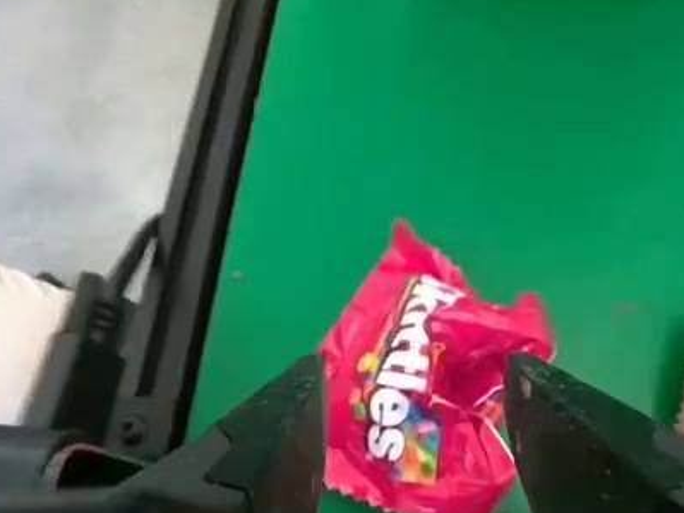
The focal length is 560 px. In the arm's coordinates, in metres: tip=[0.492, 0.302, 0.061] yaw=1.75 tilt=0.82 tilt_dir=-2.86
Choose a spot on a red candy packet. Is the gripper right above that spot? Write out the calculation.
Red candy packet: at (419, 393)
Spot straight below the gripper: (416, 420)
Error right in the image ≈ 0.001 m
Error up in the image ≈ 0.006 m
Image right, in the arm's axes = (cos(yaw), sin(yaw)) = (cos(1.75), sin(1.75)) = (-0.178, 0.984)
Image up, in the arm's axes = (-sin(yaw), cos(yaw)) = (-0.984, -0.178)
Move = error right * image right + error up * image up = 0.001 * (-0.178, 0.984) + 0.006 * (-0.984, -0.178) = (-0.006, 0.000) m
New position = tip + move = (0.492, 0.302) + (-0.006, 0.000) = (0.486, 0.302) m
Distance to move = sqrt((-0.006)^2 + 0.000^2) = 0.006 m
Lined up (within 0.02 m)? 0.006 < 0.02, so yes
